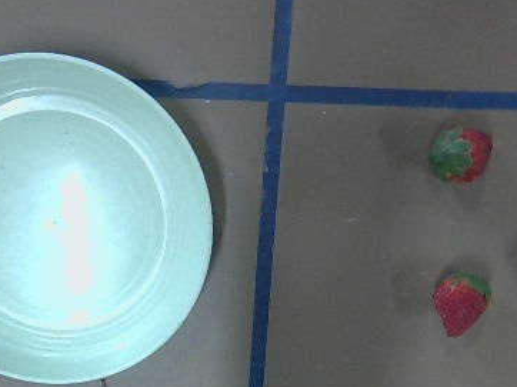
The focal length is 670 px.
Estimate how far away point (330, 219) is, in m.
0.41
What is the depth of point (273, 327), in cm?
43.4
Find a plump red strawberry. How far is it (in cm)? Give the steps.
Pixel: (460, 153)
Edge pixels: (433, 146), (486, 164)
Size in pixels = sqrt((486 - 433)^2 + (164 - 146)^2) = 56 px
Physical size: about 3.0 cm
Distance = focal length * physical size / size in pixels = 670 * 3.0 / 56 = 35.9 cm
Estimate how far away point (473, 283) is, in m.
0.40
